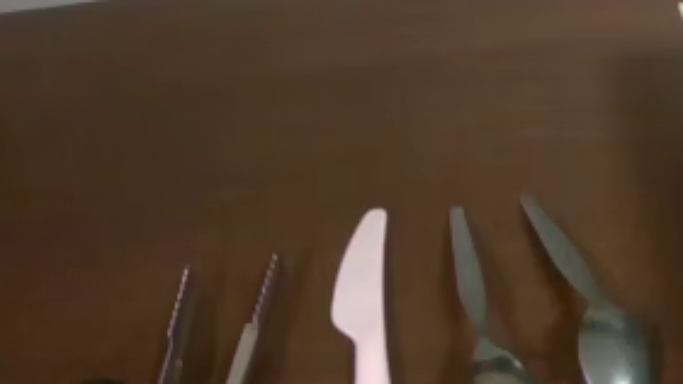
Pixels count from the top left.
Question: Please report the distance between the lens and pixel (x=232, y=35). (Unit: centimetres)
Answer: 58.3 centimetres

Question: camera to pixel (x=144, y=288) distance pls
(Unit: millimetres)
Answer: 392 millimetres

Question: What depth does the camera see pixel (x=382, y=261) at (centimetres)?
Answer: 36.0 centimetres

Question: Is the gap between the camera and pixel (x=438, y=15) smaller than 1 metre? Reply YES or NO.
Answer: YES

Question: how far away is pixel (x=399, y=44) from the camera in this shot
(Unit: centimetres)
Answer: 51.3 centimetres

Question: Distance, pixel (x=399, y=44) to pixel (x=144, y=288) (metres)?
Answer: 0.222 metres

